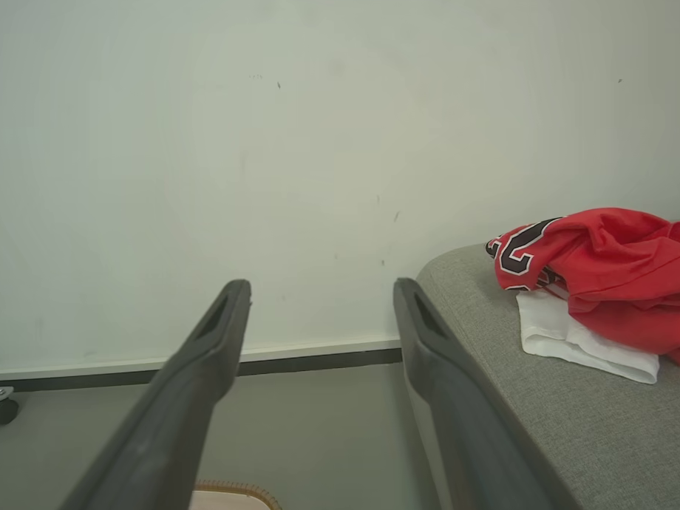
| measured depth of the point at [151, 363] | 770 millimeters |
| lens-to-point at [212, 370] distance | 82 millimeters |
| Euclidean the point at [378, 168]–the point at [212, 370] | 586 millimeters |
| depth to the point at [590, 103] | 594 millimeters |
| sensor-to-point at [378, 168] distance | 632 millimeters |
